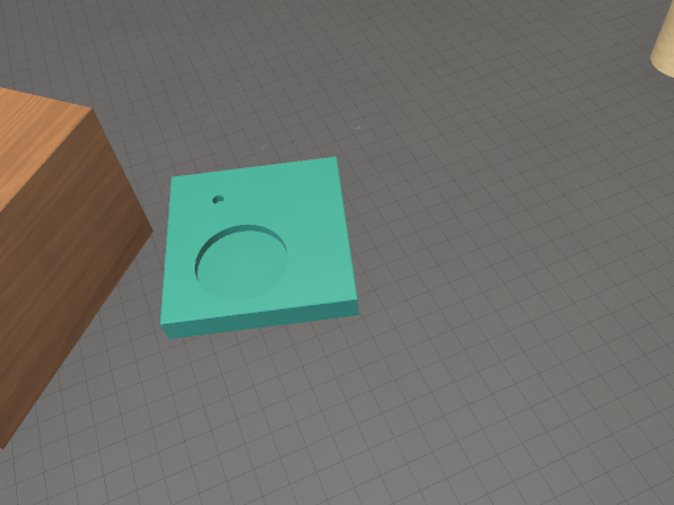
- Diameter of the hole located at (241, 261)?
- 0.04 m
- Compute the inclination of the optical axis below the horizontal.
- 53°
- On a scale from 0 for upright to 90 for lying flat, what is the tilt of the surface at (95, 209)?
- 0°
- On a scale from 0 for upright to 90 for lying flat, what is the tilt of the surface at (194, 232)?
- 90°
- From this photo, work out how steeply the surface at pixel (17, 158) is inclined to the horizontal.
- 0°
